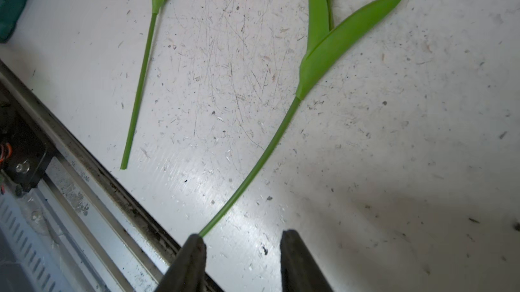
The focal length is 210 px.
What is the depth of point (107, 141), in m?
0.25
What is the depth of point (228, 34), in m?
0.21
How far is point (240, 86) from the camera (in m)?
0.20
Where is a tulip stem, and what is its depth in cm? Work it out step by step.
Position in the image: (277, 137)
Edges: (207, 233), (301, 100)
Size in pixels = sqrt((301 - 207)^2 + (233 - 100)^2) = 163 px
Actual size: about 13.5 cm
Distance = focal length * actual size / size in pixels = 210 * 13.5 / 163 = 17.4 cm
